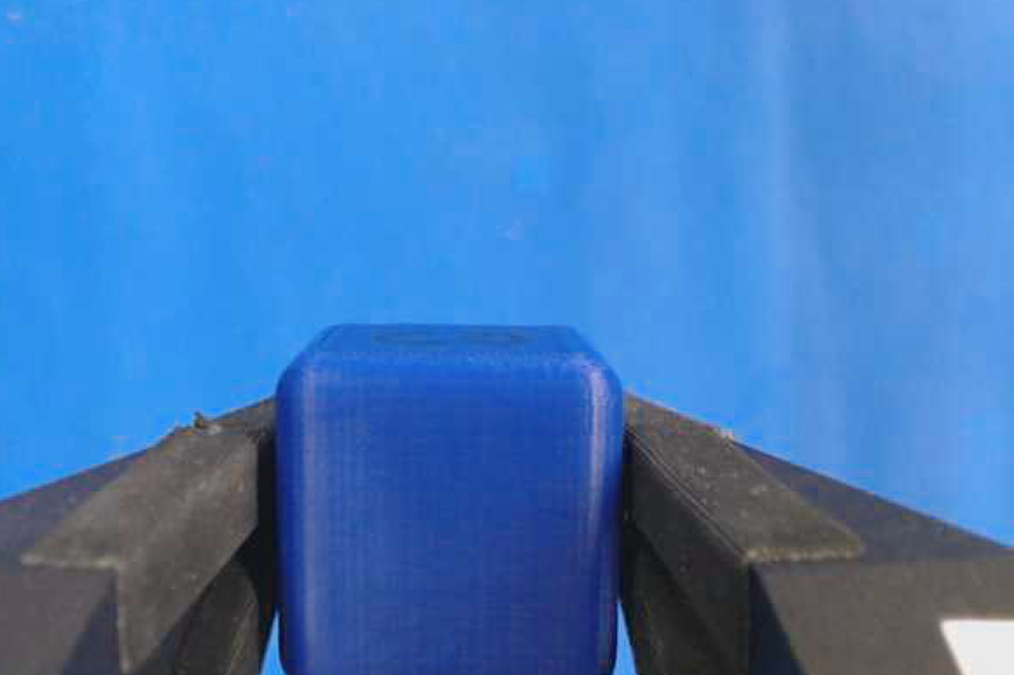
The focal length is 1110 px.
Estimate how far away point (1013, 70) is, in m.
0.359
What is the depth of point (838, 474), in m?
0.377
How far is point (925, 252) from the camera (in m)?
0.367
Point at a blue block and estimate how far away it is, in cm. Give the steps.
Position in the image: (446, 507)
Endpoints: (275, 509), (619, 509)
Size in the image = 619 - 275 = 344 px
True size ~ 4.1 cm
Depth = focal length * true size / size in the image = 1110 * 4.1 / 344 = 13.2 cm
